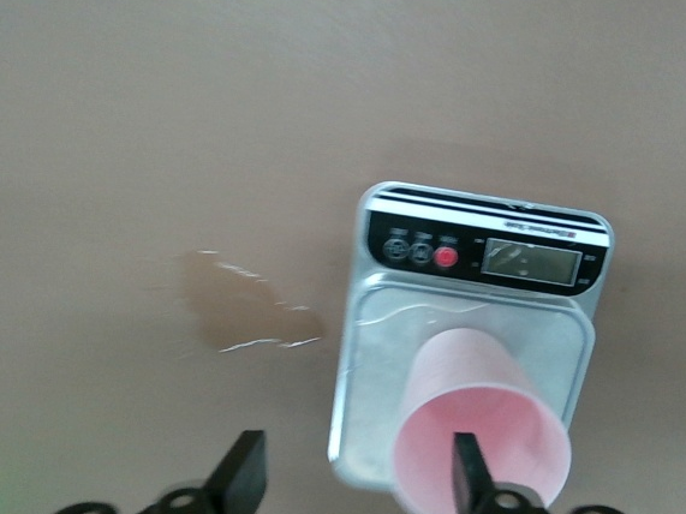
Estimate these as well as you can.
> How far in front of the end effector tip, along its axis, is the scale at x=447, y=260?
11.3 centimeters
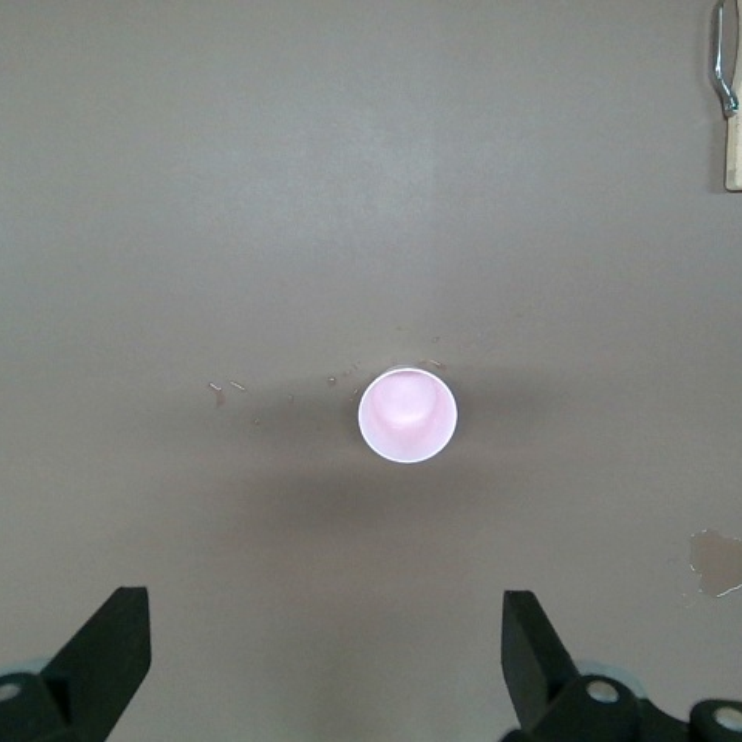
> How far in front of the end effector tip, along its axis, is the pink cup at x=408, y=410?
36.7 centimeters
